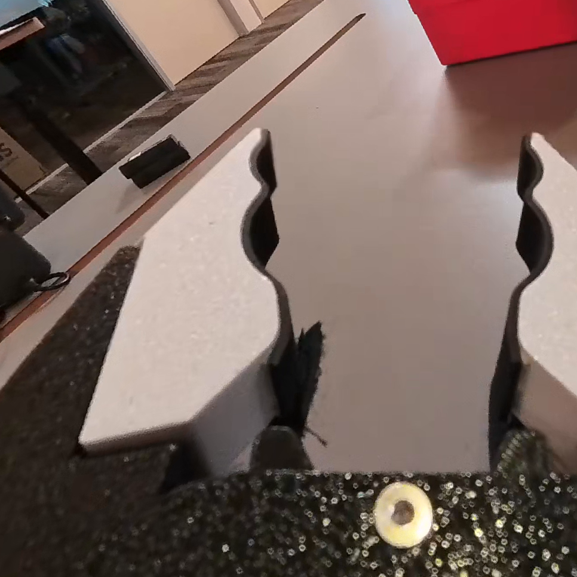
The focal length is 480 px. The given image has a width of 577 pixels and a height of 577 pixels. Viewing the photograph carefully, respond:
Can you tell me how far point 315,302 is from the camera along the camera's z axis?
25.6 cm

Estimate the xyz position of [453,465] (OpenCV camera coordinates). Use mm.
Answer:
(57, 56, 167)

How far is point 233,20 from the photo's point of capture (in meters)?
4.28

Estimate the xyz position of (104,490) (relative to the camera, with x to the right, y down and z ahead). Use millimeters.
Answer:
(-19, 21, 68)

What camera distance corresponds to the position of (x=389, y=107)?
359mm

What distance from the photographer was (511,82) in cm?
29.0

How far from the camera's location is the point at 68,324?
87mm

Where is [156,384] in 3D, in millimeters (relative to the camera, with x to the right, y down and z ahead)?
(-16, 12, 76)

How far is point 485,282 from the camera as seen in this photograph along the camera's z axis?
0.662 ft

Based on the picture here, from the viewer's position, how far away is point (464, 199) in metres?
0.24

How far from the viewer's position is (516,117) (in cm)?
26.4

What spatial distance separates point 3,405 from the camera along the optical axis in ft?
0.26

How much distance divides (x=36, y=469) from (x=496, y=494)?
0.175 feet
